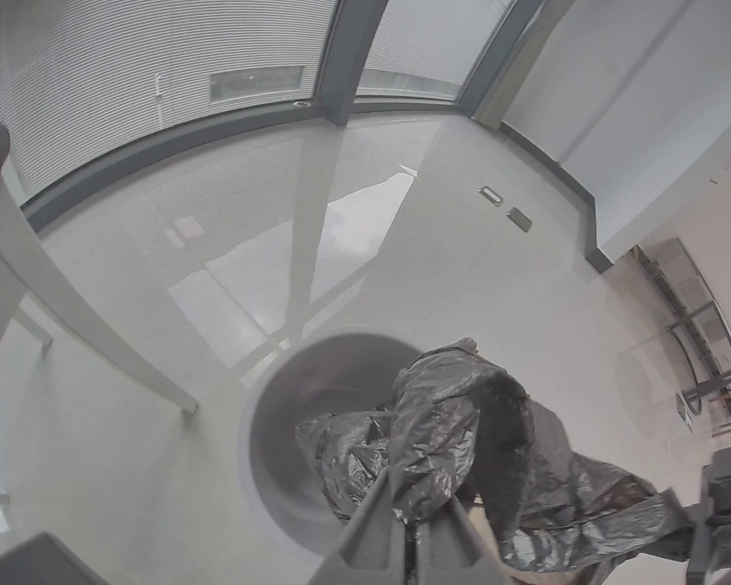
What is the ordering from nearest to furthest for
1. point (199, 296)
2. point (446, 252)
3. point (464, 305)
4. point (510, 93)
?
point (199, 296), point (464, 305), point (446, 252), point (510, 93)

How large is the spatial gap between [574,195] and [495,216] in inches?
61.05

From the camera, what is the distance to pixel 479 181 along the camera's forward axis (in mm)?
1176

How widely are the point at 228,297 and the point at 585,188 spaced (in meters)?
2.691

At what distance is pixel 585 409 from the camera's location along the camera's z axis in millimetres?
578

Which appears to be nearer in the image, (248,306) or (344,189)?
(248,306)

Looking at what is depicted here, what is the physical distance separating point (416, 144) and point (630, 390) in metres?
1.446

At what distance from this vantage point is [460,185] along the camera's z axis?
1077mm

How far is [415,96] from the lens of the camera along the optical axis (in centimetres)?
152.6

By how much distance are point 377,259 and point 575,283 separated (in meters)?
0.921

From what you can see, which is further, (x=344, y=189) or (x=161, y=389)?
(x=344, y=189)

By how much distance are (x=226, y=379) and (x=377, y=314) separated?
0.329 m

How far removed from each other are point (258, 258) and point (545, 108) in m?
2.543

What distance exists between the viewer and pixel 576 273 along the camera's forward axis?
3.303 feet

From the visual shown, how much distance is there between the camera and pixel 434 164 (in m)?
1.120

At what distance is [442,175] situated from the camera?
107.7 centimetres

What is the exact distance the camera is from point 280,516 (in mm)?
170

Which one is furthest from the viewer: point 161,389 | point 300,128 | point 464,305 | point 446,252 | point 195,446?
point 300,128

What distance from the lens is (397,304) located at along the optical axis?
0.613m

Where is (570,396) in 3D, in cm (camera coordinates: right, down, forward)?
(58.8, 29.0, 59.0)

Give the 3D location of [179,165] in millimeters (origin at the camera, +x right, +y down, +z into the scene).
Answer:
(-572, -398, 704)

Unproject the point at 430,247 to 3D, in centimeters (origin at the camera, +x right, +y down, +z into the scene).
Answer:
(18.9, -13.5, 76.7)

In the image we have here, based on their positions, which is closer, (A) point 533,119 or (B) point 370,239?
(B) point 370,239
